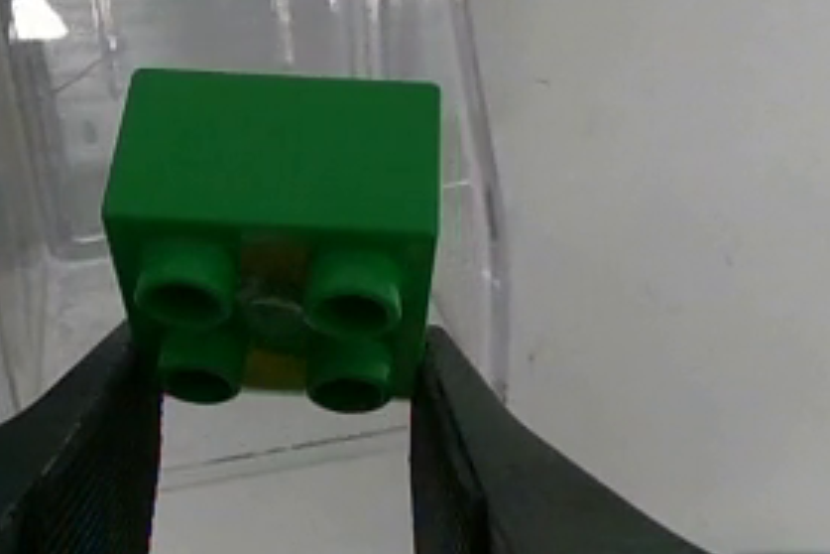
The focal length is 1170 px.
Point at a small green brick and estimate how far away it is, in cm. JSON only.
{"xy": [278, 230], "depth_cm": 10.7}
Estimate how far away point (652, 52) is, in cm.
23.8
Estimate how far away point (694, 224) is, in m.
0.26
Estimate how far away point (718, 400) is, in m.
0.29
